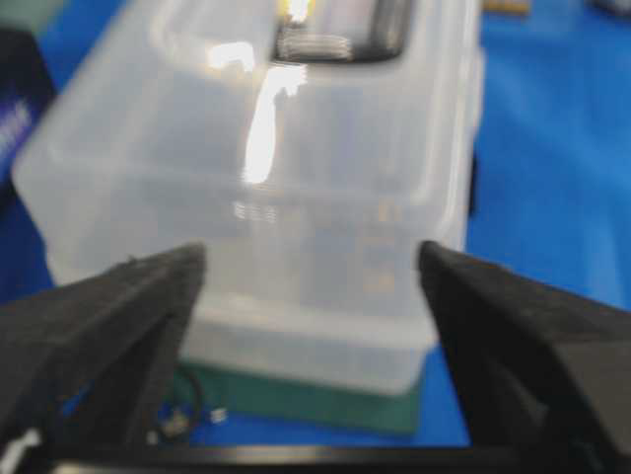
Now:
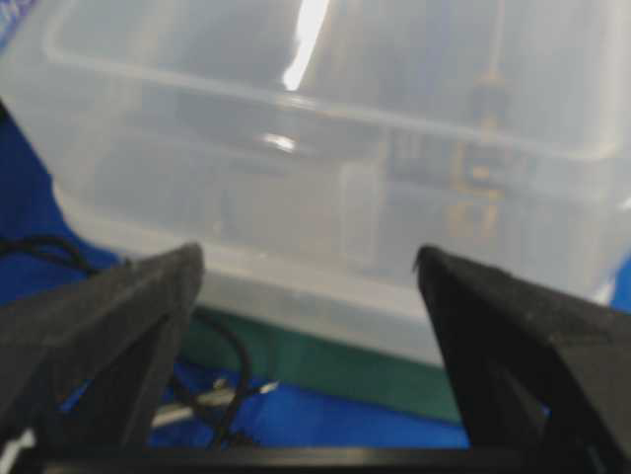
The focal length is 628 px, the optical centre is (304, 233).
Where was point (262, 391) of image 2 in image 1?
[214, 414]
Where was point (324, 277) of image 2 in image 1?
[259, 312]
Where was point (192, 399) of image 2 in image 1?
[155, 427]
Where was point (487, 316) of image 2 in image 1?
on the gripper
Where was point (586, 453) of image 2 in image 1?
on the gripper
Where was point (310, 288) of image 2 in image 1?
[248, 321]
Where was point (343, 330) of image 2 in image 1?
[278, 361]
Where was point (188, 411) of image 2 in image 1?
[152, 437]
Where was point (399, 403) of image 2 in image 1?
[326, 423]
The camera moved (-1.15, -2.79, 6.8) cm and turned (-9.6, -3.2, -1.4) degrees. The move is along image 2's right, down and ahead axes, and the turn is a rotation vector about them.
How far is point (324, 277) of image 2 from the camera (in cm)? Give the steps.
Match in image 1: (259, 312)
Lens distortion: small
Without the rotation = (259, 312) rotated by (9.6, 3.2, 1.4) degrees = (294, 206)
Parallax in y = 206 − 277 = -71 px
Pixels from centre = 206 − 233 = -27 px
Depth = (focal length × move down − pixels from centre × move ahead) ÷ parallax = (628 × (-2.79) − (-27) × 6.8) ÷ (-71) = (-1752.12 − (-183.6)) ÷ (-71) = -1568.52 ÷ (-71) = 22.1 cm
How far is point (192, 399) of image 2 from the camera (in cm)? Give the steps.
Match in image 1: (155, 427)
Lens distortion: small
Without the rotation = (155, 427) rotated by (9.6, 3.2, 1.4) degrees = (193, 312)
Parallax in y = 312 − 399 = -87 px
Pixels from centre = 312 − 233 = 79 px
Depth = (focal length × move down − pixels from centre × move ahead) ÷ parallax = (628 × (-2.79) − 79 × 6.8) ÷ (-87) = (-1752.12 − 537.2) ÷ (-87) = -2289.32 ÷ (-87) = 26.3 cm
